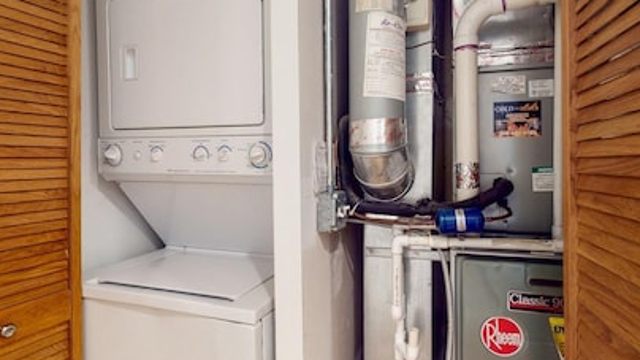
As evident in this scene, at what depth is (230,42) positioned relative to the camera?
148 centimetres

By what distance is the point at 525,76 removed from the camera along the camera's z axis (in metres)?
1.42

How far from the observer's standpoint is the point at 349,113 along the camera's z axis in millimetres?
1509

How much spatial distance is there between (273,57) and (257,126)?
0.31 metres

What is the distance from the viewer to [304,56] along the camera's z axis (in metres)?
1.25

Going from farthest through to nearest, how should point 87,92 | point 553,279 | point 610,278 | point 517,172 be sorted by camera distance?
1. point 87,92
2. point 517,172
3. point 553,279
4. point 610,278

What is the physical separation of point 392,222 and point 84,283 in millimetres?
1187

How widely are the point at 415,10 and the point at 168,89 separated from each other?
1011mm

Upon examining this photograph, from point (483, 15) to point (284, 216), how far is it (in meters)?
0.98

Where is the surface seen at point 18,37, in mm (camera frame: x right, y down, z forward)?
(-952, -457, 1350)

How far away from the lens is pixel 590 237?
2.68ft

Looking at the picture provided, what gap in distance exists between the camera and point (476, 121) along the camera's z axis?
1.42 metres

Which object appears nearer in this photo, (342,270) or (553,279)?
(553,279)

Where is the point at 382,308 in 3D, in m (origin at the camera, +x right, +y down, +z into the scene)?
(0.25, 0.49, 1.58)

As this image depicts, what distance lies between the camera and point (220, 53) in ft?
4.93

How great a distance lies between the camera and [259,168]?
4.83 feet

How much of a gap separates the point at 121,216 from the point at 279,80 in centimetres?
117

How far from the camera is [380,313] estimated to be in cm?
158

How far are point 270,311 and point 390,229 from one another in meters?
0.53

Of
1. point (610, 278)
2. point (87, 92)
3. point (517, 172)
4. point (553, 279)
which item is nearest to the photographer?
point (610, 278)

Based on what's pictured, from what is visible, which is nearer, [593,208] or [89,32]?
[593,208]

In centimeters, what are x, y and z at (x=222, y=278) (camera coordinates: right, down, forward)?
(-36, 37, 160)

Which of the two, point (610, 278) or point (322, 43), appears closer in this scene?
point (610, 278)
